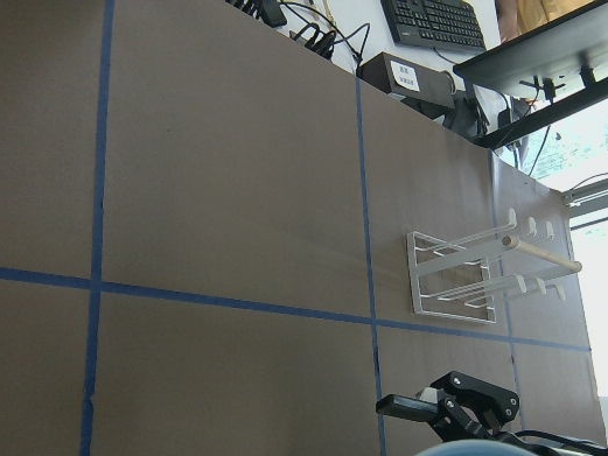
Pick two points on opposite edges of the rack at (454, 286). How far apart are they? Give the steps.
Physical size ~ 22.1 cm
Opposite edges: (411, 286), (555, 253)
Size in pixels = sqrt((555 - 411)**2 + (286 - 253)**2) = 148 px
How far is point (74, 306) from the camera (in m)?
0.483
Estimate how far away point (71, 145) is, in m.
0.514
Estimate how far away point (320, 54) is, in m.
0.899
